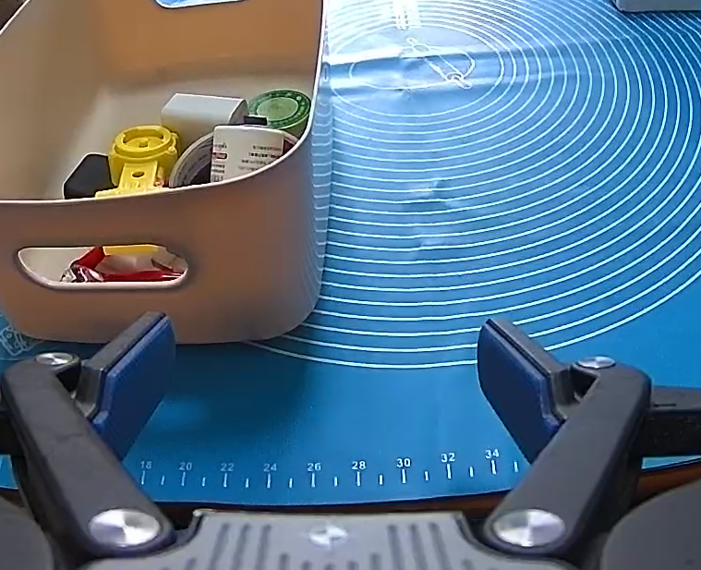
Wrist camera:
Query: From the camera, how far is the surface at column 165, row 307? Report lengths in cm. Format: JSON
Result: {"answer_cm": 31.5}
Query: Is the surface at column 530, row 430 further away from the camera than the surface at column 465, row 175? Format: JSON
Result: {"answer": false}
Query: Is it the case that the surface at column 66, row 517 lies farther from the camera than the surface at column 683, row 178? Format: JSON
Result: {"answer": false}
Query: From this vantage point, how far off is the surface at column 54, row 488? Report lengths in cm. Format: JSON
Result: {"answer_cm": 6.9}
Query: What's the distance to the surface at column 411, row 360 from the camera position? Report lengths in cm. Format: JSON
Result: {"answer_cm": 33.8}
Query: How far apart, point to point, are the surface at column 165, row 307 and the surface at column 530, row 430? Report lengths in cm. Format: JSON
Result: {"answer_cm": 23.7}
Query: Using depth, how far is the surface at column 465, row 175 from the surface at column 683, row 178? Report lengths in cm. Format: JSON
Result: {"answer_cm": 14.4}
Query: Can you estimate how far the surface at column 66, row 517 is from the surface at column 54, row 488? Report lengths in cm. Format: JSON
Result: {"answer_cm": 0.5}
